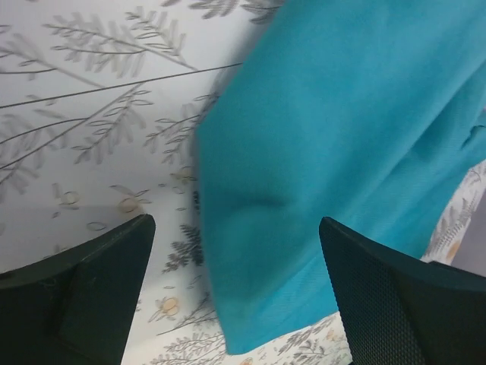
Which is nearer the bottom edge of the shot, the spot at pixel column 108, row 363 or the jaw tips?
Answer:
the spot at pixel column 108, row 363
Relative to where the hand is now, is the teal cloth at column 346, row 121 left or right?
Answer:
right
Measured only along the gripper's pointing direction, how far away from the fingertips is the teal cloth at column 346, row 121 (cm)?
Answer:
4.9
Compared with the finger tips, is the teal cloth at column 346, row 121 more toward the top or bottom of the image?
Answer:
top
